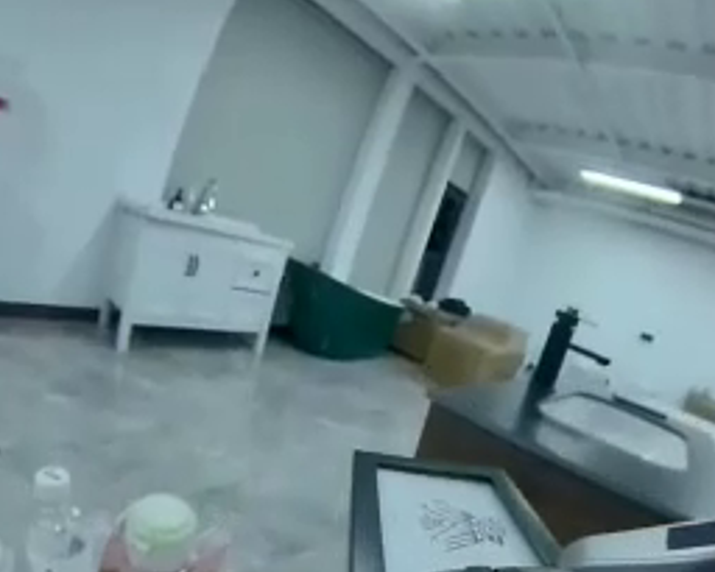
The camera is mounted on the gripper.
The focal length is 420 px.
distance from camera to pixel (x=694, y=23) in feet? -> 6.3 ft
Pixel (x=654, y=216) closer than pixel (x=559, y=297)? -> yep
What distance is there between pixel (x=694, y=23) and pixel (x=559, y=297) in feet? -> 11.9 ft
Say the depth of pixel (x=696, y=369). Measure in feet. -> 12.4 ft
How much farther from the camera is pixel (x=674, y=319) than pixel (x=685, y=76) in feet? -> 6.1 ft
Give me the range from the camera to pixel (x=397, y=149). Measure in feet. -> 14.2 ft
